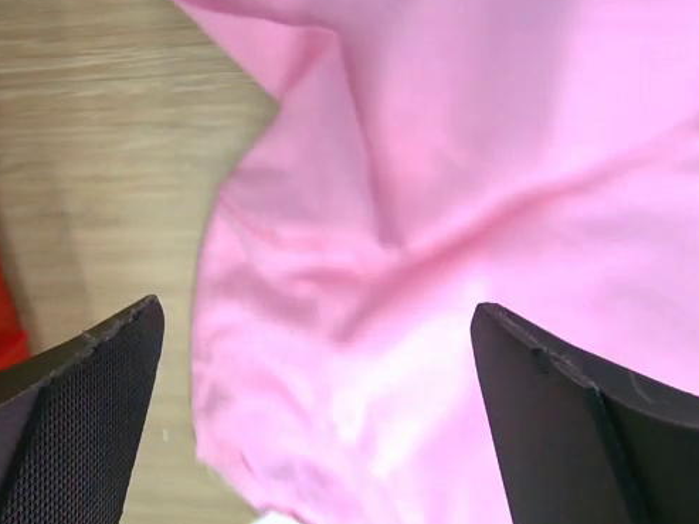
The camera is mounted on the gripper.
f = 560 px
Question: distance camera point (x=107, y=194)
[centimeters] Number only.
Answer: 24.3

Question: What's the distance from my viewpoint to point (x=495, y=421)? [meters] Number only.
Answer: 0.132

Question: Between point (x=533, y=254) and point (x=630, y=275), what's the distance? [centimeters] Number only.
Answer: 4.0

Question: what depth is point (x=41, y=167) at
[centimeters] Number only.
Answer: 24.1

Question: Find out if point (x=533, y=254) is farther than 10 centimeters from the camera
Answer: yes

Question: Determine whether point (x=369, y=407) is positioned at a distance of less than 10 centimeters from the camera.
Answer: no

